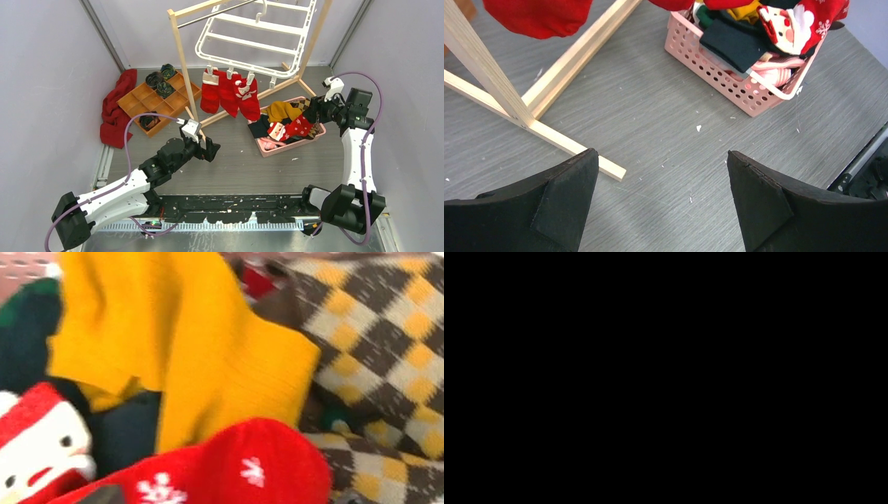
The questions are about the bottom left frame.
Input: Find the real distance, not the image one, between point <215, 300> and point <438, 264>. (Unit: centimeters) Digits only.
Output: 10.7
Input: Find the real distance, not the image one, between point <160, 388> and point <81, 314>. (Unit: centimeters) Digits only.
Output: 6.2
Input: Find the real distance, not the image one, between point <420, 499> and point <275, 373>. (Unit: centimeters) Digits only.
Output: 8.4
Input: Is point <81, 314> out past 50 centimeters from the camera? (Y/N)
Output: N
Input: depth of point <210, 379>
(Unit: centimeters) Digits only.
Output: 23.1
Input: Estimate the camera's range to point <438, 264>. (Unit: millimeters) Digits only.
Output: 250
